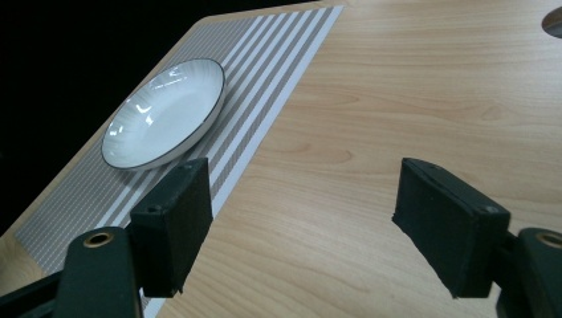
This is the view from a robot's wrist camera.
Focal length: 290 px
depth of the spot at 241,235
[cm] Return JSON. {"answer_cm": 23.9}
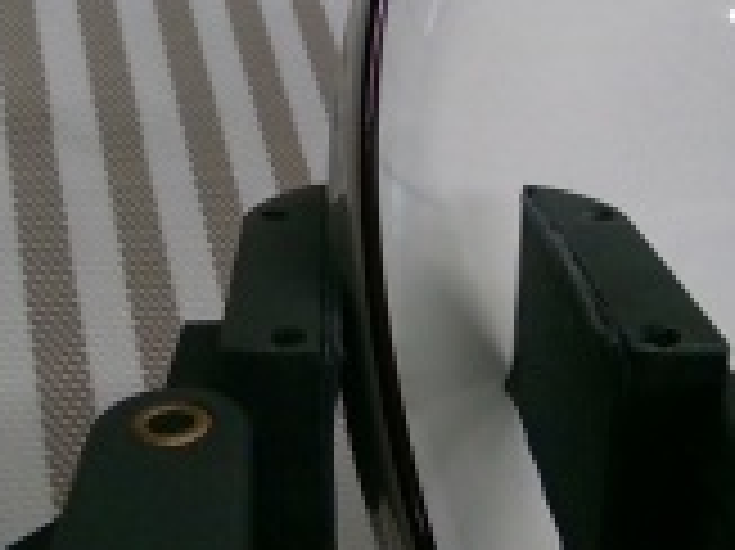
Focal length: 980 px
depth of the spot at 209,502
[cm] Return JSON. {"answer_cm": 6.3}
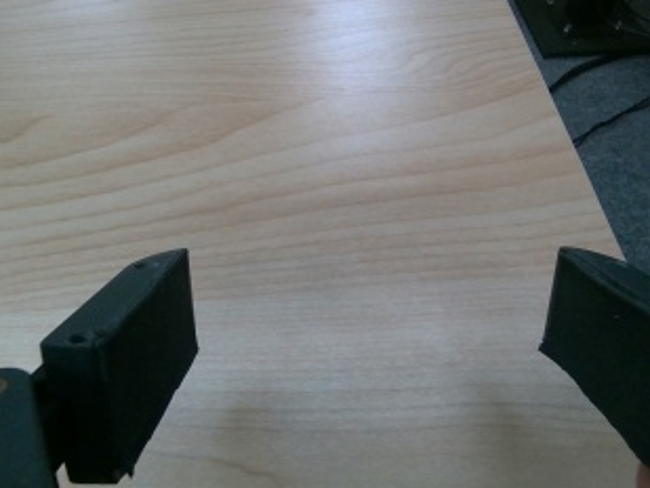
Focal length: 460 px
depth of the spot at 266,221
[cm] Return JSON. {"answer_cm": 15.0}
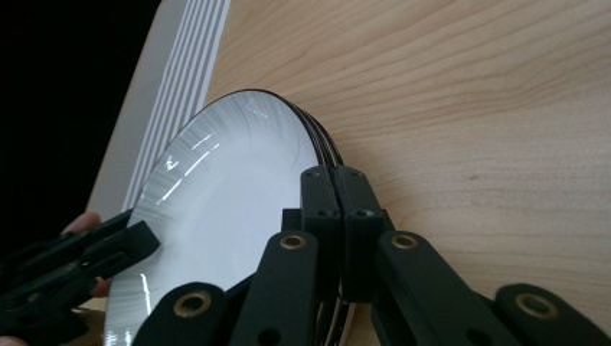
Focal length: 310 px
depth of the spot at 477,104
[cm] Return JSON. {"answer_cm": 13.5}
